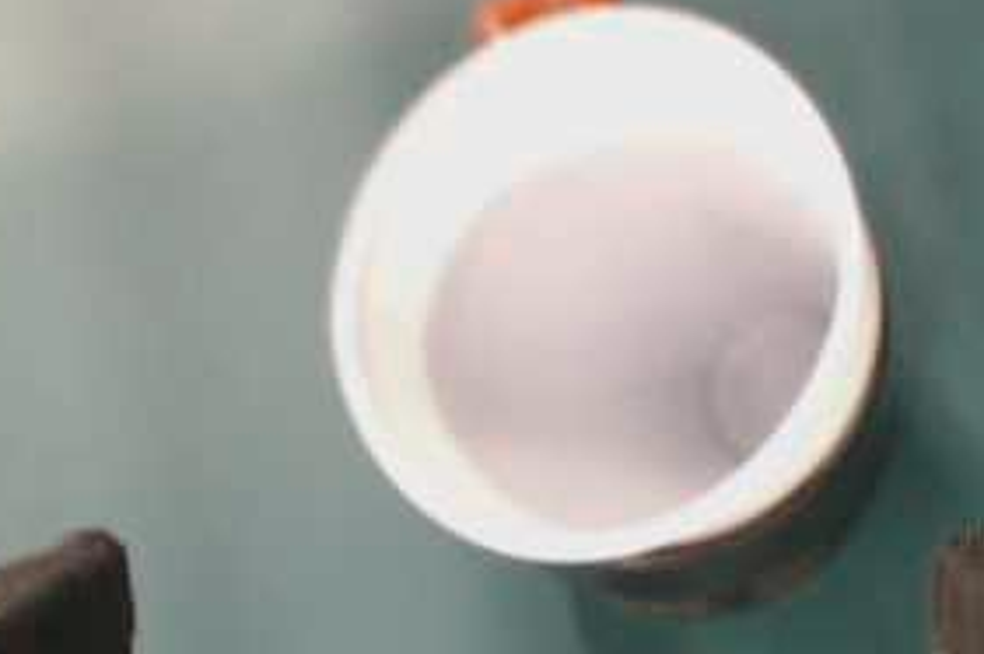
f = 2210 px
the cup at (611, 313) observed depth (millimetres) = 354
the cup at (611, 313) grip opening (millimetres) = 84
